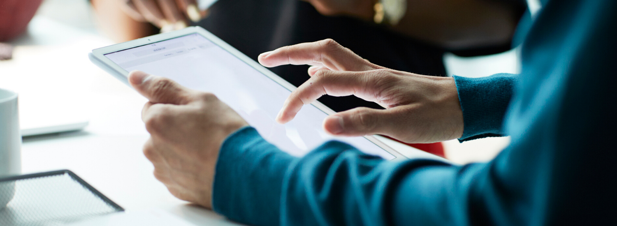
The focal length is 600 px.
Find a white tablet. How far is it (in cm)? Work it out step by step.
Position in the image: (230, 86)
Edges: (97, 49), (398, 159)
Apparent size = sqrt((398 - 97)^2 + (159 - 49)^2) = 320 px
True size: about 23.0 cm
Distance = focal length * true size / apparent size = 600 * 23.0 / 320 = 43.1 cm
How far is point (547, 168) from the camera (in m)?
0.26
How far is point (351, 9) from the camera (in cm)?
64.0
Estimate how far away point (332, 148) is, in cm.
32.8
